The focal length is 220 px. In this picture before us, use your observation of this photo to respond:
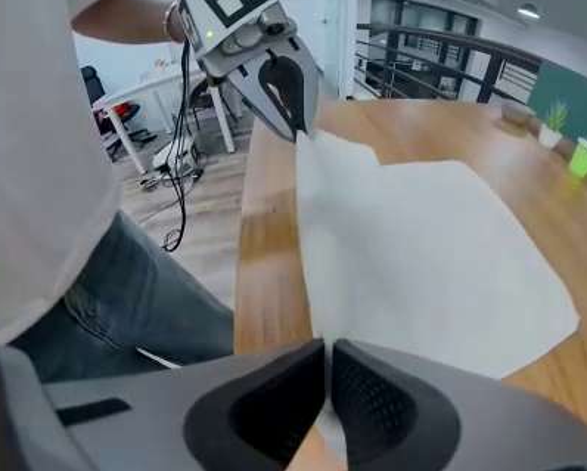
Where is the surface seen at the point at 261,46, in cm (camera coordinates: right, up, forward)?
(-4.0, 19.2, 18.9)

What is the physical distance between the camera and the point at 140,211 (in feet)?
5.167

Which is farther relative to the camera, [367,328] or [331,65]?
[331,65]

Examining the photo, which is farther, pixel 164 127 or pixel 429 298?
pixel 164 127

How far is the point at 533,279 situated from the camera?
0.166 m

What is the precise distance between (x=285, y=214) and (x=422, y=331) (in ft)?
0.682

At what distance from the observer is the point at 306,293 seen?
8.57 inches

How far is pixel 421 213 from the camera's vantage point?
0.838 ft

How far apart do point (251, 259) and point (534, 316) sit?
323mm

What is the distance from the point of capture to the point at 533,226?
0.682 feet

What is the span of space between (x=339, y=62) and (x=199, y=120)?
187.5 centimetres

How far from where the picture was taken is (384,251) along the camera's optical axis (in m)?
0.229

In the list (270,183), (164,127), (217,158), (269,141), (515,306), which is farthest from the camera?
(164,127)

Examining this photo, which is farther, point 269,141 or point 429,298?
point 269,141

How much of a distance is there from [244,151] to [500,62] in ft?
6.161

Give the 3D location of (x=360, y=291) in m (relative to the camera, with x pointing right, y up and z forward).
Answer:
(0.064, -0.055, 0.206)

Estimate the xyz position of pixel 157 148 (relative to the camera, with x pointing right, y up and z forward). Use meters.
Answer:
(-1.536, 0.940, 2.248)

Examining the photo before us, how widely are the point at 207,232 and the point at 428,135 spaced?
1.243 m

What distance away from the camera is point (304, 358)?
9.1 cm

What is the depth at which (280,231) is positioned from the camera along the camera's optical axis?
27.4cm

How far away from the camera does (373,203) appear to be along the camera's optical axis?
0.913 feet

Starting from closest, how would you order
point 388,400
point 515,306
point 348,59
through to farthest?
point 388,400, point 515,306, point 348,59

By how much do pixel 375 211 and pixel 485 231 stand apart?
0.499 ft
